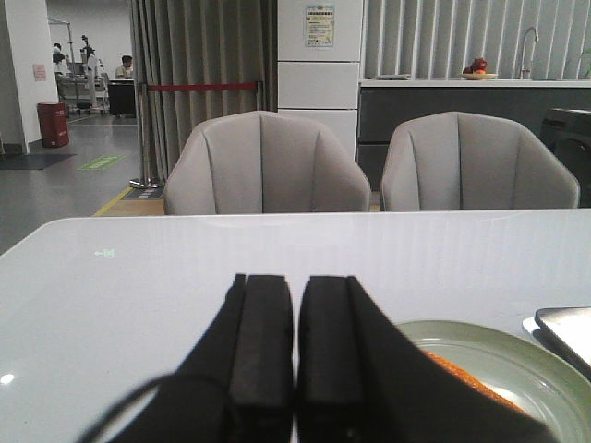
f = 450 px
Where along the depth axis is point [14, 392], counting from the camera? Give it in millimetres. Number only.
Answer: 399
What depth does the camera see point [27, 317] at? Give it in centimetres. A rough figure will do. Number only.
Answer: 52
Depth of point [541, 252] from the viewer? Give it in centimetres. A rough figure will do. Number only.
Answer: 71
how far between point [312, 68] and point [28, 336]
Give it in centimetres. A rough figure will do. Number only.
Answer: 285
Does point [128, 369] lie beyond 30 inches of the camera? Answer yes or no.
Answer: No.
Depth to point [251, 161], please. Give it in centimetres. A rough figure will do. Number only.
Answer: 115
